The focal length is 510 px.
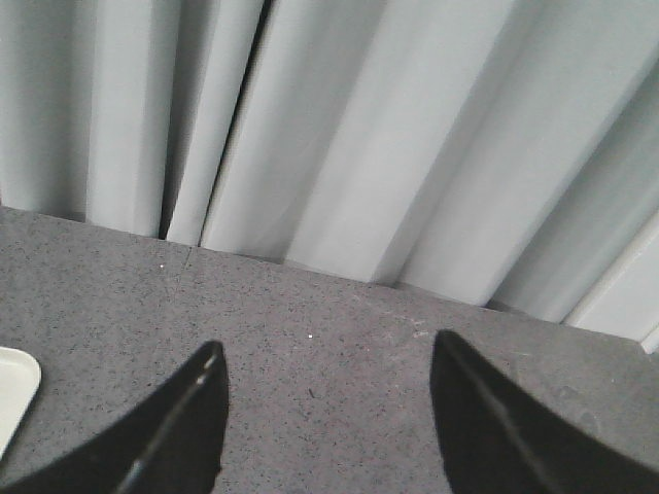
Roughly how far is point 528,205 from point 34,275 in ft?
1.878

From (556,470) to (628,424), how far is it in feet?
2.256

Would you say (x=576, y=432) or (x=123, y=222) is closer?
(x=576, y=432)

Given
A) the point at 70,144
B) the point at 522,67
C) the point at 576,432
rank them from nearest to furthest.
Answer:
the point at 576,432 → the point at 522,67 → the point at 70,144

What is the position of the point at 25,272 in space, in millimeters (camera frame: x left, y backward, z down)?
(322, -547, 40)

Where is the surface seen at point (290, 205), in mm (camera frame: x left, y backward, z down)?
(46, -657, -39)

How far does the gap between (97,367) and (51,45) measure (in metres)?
0.328

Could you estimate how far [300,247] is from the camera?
0.704m

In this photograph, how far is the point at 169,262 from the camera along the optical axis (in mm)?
617

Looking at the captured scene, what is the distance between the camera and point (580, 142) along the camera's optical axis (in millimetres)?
572

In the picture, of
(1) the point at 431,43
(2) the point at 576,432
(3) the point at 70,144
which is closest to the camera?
(2) the point at 576,432

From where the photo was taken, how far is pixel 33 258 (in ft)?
1.848

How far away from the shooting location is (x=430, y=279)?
73.1 cm

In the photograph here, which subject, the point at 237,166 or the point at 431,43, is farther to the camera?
the point at 237,166

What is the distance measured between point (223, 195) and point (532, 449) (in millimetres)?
563

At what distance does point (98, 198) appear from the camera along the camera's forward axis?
0.620m

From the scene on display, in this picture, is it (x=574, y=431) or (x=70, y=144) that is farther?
(x=70, y=144)

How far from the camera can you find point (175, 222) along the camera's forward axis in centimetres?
63.4

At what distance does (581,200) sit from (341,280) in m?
0.324

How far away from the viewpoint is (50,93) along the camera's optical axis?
552 mm

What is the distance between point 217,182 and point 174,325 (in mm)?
173

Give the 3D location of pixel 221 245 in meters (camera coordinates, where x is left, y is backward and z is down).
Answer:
(0.135, -0.656, 0.013)

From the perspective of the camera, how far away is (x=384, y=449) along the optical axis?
0.507 meters
